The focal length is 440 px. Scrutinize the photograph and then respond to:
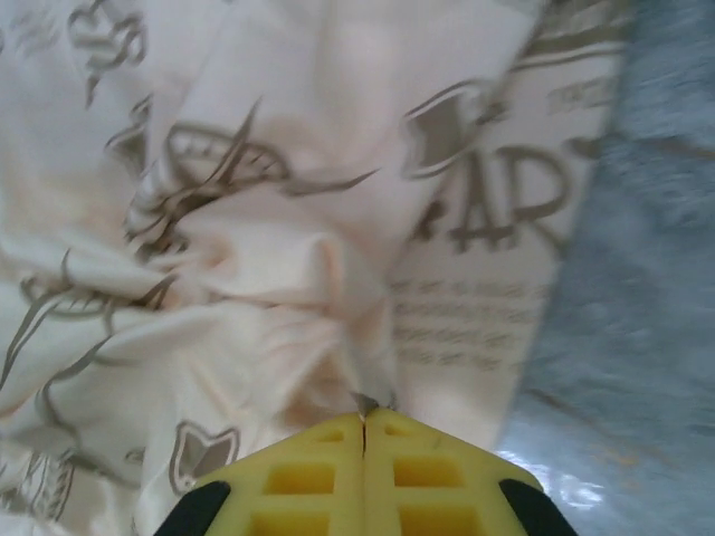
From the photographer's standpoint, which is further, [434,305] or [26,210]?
[26,210]

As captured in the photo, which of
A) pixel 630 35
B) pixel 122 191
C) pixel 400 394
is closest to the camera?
pixel 630 35

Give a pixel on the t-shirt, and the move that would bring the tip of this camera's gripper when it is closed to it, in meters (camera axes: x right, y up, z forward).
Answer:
[279, 201], offset (-0.025, 0.055, 0.036)

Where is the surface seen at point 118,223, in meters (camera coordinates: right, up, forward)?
(-0.088, 0.016, 0.158)

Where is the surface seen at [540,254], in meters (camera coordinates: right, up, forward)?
(0.050, 0.004, 0.119)

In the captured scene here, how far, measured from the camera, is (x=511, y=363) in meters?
0.12

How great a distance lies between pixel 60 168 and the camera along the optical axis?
167 millimetres

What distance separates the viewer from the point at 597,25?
11.1cm

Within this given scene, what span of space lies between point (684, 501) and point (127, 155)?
19.9cm

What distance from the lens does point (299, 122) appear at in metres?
0.13

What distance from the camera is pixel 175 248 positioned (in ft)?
0.47

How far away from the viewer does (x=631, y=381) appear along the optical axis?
0.368 feet

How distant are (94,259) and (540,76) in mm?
155

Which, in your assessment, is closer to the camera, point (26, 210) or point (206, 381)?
point (206, 381)

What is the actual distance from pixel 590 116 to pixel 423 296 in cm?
6.6

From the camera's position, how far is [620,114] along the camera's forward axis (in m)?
0.11

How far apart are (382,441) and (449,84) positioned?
0.288 ft

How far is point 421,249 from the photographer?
13.3 cm
